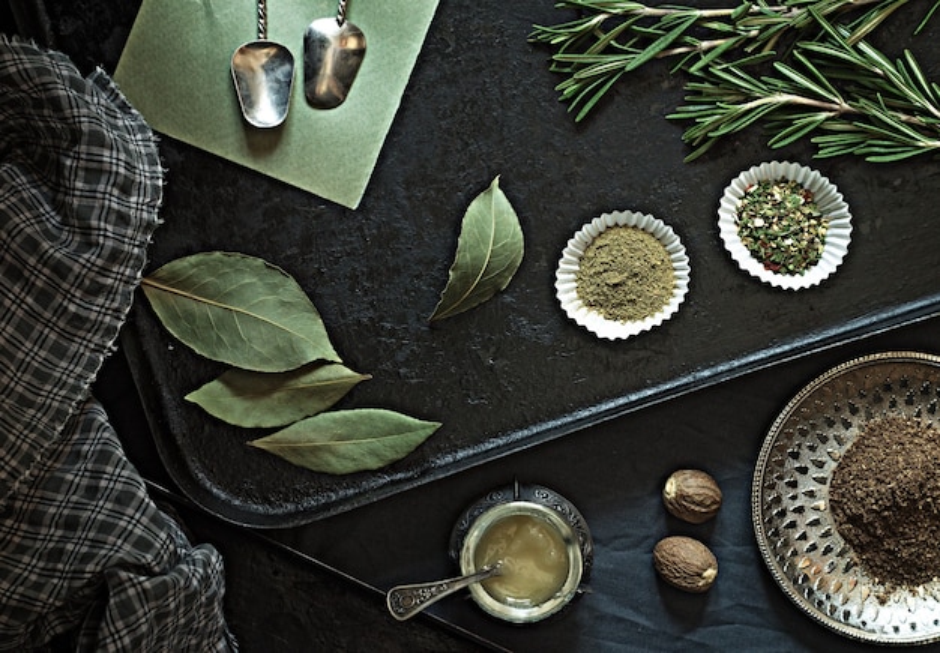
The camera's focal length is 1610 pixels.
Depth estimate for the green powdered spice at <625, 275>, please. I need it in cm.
It's 62.7 cm away.
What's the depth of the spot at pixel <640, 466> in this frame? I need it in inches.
About 25.1 in from the camera.
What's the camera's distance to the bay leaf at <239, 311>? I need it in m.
0.625 m, roughly.
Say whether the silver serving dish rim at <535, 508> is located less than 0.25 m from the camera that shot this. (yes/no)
no
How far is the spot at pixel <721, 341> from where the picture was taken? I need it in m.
About 0.633 m from the camera.
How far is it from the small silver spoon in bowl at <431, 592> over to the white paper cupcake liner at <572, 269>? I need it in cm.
13.7 cm
